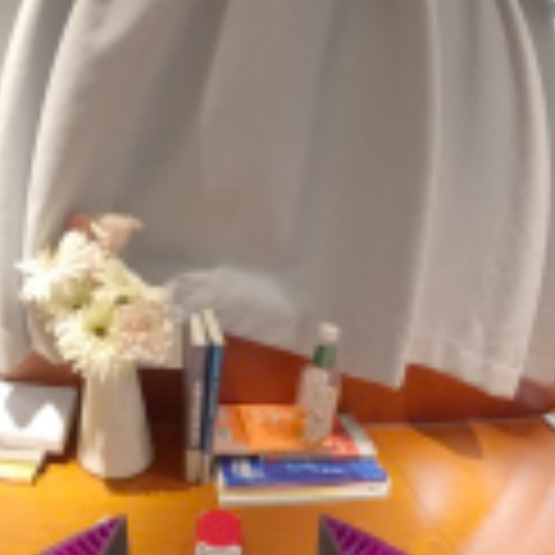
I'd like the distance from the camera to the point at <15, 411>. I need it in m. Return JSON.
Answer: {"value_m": 0.553}
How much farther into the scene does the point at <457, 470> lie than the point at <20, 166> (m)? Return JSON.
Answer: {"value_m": 0.215}
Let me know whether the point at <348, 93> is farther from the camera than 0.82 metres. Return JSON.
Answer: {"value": false}
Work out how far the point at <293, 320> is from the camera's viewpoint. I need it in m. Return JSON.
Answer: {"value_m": 0.728}
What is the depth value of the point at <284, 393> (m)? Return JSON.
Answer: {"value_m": 0.766}
